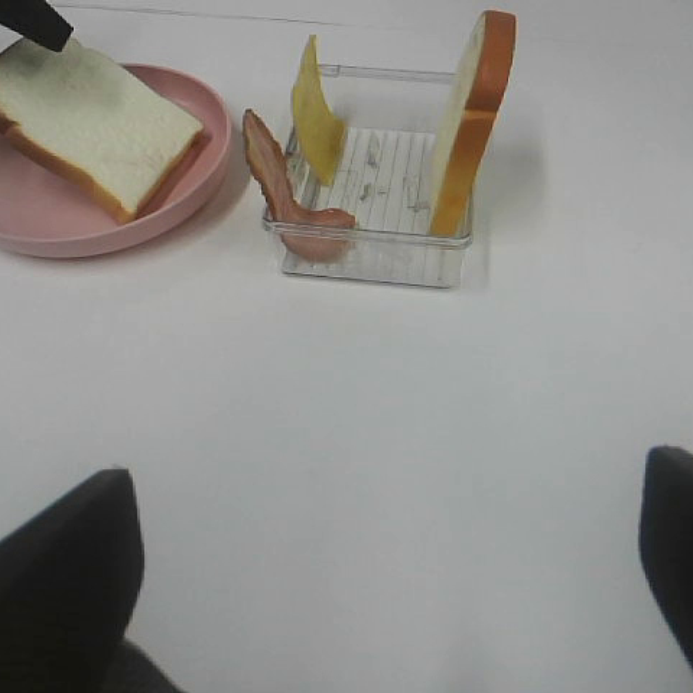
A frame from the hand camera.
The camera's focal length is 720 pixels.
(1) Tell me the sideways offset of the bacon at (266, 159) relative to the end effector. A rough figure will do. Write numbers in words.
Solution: Sixty-three millimetres left.
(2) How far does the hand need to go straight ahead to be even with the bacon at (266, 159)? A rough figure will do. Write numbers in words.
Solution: Three hundred fifty-six millimetres.
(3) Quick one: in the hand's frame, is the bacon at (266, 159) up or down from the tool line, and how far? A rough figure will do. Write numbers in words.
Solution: Five millimetres up.
